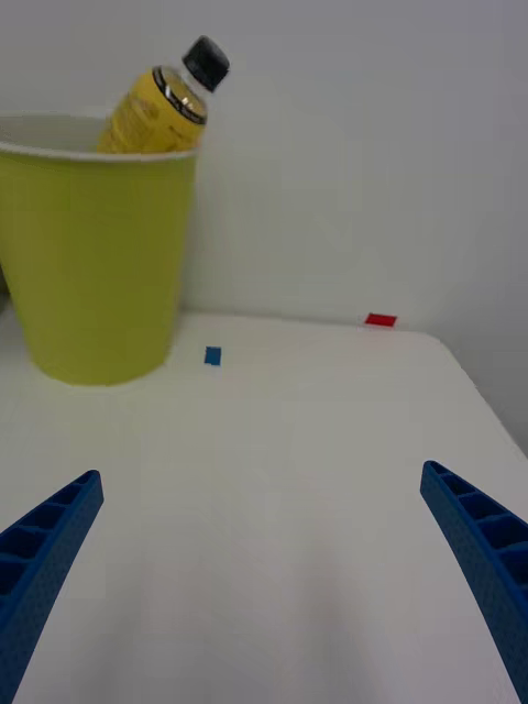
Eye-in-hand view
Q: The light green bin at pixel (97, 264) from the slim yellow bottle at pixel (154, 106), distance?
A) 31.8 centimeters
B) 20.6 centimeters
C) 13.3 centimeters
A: C
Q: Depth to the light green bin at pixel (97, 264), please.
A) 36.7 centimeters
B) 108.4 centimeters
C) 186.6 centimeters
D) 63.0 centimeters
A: A
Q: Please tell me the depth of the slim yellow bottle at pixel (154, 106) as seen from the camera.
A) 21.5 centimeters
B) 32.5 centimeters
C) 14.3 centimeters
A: B
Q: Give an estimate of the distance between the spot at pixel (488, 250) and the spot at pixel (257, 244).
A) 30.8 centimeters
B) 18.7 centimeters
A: A
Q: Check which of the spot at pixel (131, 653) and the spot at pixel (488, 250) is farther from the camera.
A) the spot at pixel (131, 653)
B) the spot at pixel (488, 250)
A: B
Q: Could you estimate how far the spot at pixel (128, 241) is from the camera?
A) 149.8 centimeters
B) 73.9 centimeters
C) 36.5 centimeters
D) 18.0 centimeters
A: C
